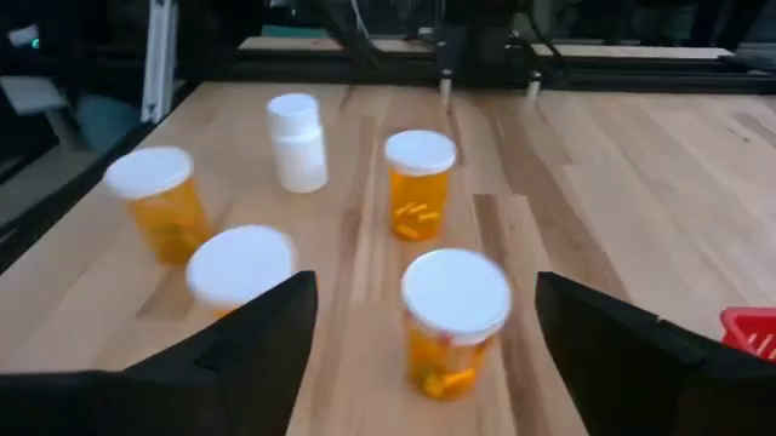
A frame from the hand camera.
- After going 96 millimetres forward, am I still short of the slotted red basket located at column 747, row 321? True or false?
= false
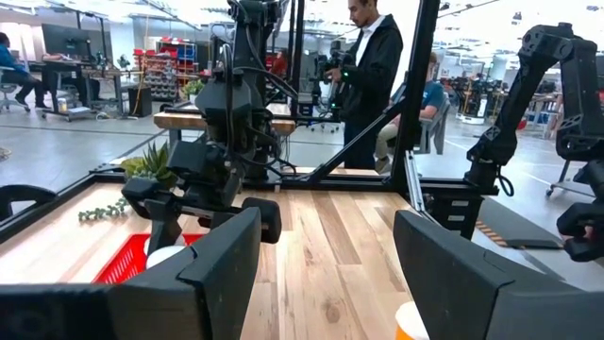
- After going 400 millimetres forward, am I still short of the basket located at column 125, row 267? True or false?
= false
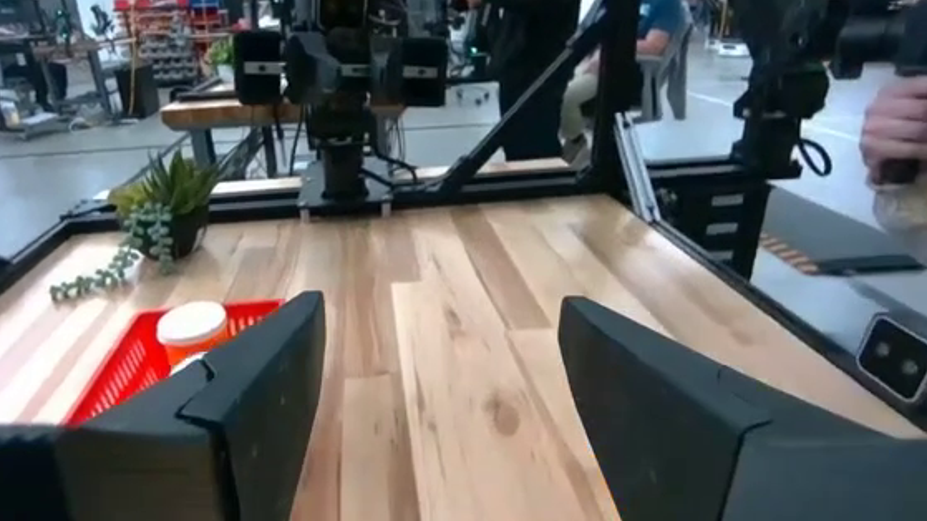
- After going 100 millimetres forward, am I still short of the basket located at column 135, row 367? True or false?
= true
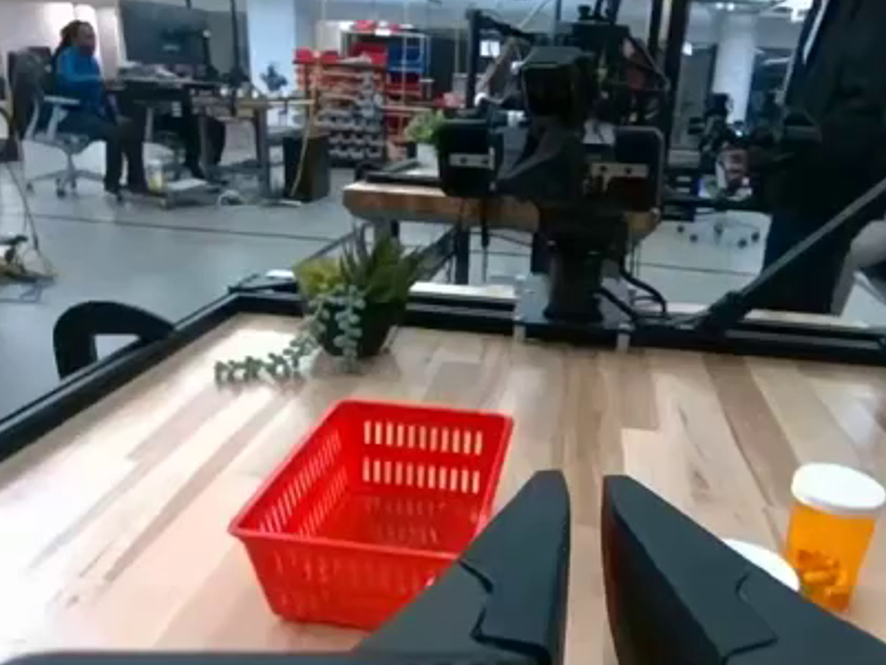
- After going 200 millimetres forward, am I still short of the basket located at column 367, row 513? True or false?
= true
